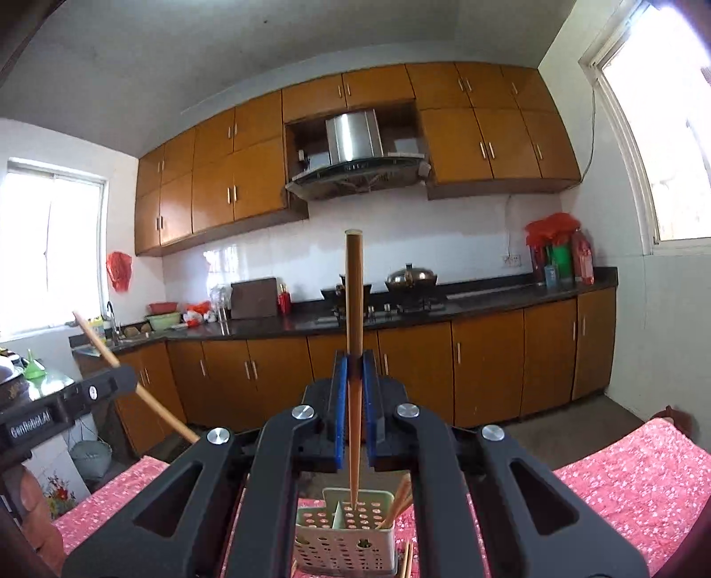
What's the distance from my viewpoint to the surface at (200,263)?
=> 2.17 m
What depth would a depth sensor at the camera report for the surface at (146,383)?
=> 1.36 m
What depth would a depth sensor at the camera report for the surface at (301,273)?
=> 2.00 m
